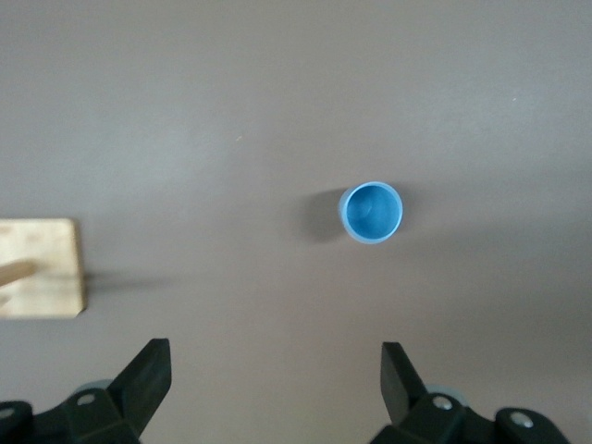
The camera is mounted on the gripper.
Q1. The cup is on the left or the right of the end effector?
A1. right

Q2. In image space from the wrist cam, does the gripper go up or down toward the cup?
A2. up

Q3. Camera-to-cup range?
A3. 57.0cm

